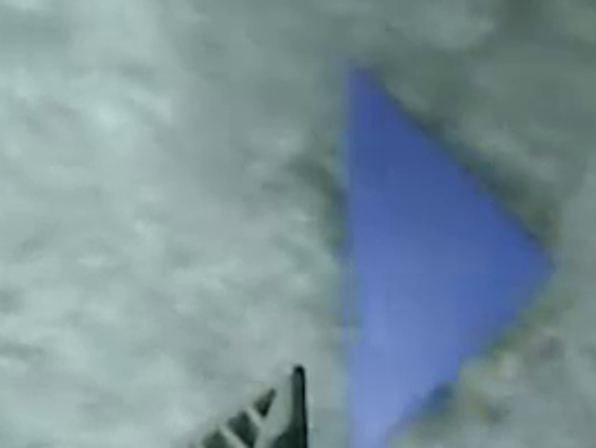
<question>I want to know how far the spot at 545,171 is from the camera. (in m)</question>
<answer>about 0.166 m</answer>
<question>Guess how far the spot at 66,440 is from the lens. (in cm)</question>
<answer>about 18.7 cm</answer>
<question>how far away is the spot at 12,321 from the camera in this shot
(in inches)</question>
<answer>about 7.3 in</answer>
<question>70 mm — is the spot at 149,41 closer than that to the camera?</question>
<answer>nope</answer>
